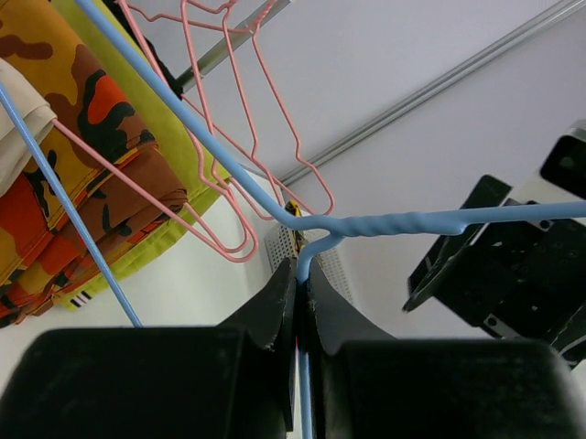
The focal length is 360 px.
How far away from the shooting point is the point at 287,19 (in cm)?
68.1

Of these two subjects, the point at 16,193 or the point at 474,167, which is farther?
the point at 474,167

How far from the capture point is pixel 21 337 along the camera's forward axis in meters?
0.412

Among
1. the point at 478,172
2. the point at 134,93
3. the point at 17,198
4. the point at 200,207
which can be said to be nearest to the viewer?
the point at 17,198

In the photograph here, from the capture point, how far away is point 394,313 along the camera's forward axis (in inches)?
37.63

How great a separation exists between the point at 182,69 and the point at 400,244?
27.04 inches

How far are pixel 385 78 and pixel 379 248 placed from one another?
17.87 inches

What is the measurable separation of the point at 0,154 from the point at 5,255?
0.429 feet

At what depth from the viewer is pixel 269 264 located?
907 millimetres

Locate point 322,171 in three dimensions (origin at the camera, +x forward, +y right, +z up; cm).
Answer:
(115.4, 8.0, 15.7)

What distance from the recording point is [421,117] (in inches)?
39.57

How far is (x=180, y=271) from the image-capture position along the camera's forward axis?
65.7cm

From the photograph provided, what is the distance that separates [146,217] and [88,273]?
115 mm

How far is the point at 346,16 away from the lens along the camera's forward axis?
2.345 feet

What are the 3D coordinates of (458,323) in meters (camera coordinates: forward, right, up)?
(0.868, 0.392, -0.252)

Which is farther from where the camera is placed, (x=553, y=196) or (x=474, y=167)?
(x=474, y=167)

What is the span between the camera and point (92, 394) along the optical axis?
3.1 cm
